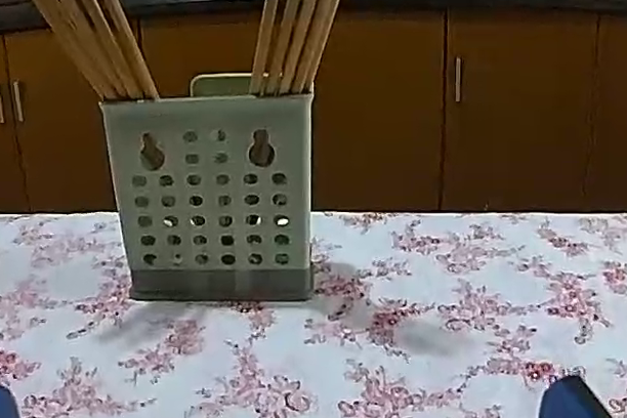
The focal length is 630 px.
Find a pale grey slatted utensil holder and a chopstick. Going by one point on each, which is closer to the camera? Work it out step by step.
Pale grey slatted utensil holder: pixel (212, 170), depth: about 39.6 cm
Chopstick: pixel (269, 17), depth: about 34.1 cm
Depths: 34.1 < 39.6
Closer: chopstick
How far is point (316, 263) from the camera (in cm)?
48.2
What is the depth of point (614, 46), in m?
1.452
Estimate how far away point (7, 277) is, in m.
0.466
